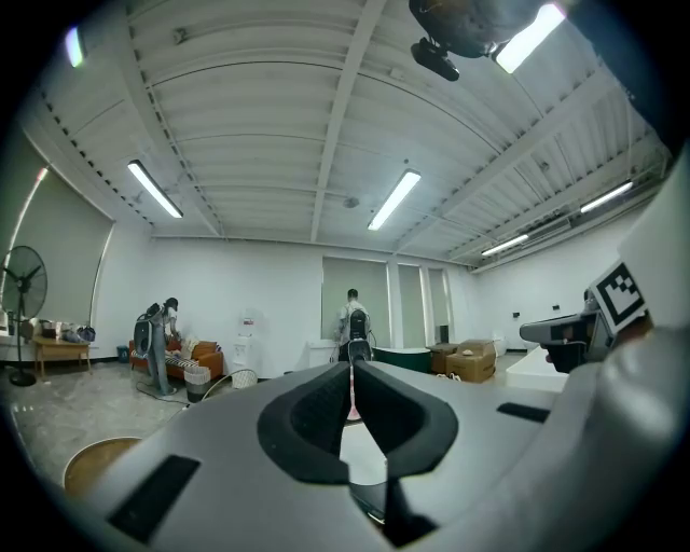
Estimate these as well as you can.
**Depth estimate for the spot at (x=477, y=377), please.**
The camera is 1.913 metres from the spot at (x=477, y=377).

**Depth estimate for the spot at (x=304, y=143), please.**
The camera is 1.377 metres from the spot at (x=304, y=143).

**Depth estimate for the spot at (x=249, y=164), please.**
The camera is 1.528 metres from the spot at (x=249, y=164).

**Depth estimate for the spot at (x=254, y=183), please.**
The camera is 1.830 metres from the spot at (x=254, y=183).

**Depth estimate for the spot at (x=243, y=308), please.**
The camera is 2.408 metres from the spot at (x=243, y=308).

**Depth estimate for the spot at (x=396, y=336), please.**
The camera is 3.361 metres from the spot at (x=396, y=336).

